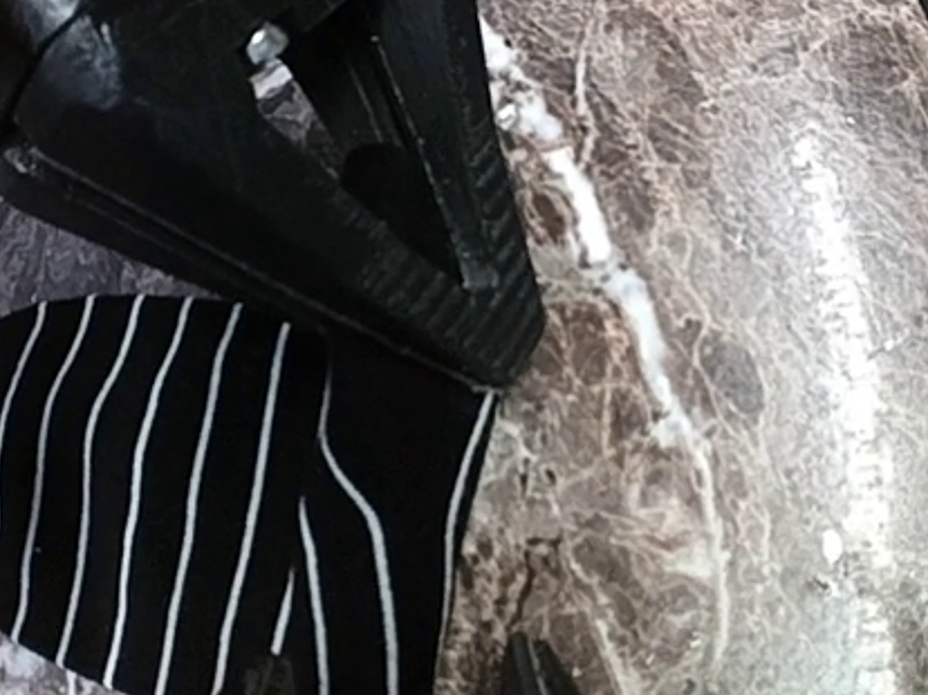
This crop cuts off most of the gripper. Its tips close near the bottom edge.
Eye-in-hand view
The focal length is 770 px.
Question: How far should I advance the hand so its fingertips are level with the black sock at (108, 503) (centimeters)? Return JSON.
Answer: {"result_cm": 4.6}

Question: Compared with the jaws, is the black sock at (108, 503) on the left or the right? Return JSON.
Answer: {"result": "left"}

